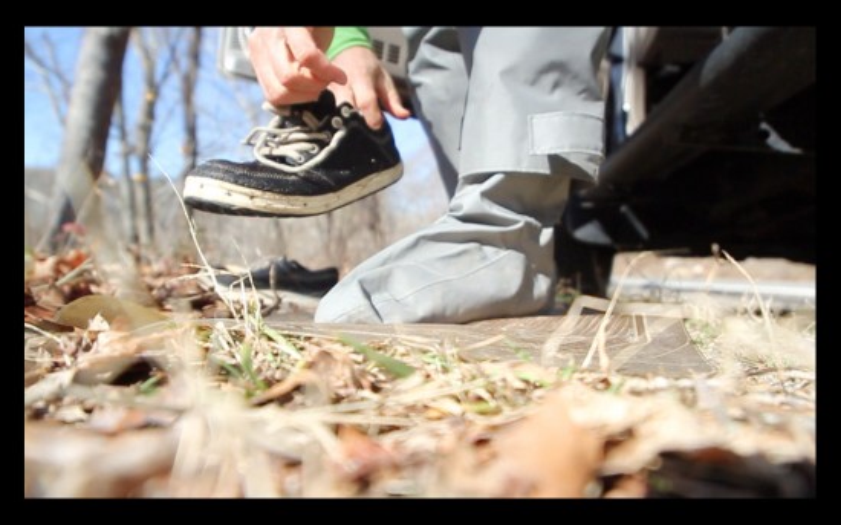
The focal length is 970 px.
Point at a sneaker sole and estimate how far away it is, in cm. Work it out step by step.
Location: (277, 201)
Edges: (184, 201), (401, 176)
Size in pixels = √((401 - 184)² + (201 - 176)²) = 218 px
Physical size ≈ 29.1 cm
Depth = focal length · physical size / size in pixels = 970 · 29.1 / 218 = 129.5 cm
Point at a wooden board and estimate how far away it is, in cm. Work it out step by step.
Location: (540, 340)
Edges: (274, 325), (705, 358)
Size in pixels = √((705 - 274)² + (358 - 325)²) = 432 px
Physical size ≈ 47.2 cm
Depth = focal length · physical size / size in pixels = 970 · 47.2 / 432 = 106.0 cm
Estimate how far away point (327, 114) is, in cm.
137.4
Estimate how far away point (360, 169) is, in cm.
139.0
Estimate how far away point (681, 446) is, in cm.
69.4
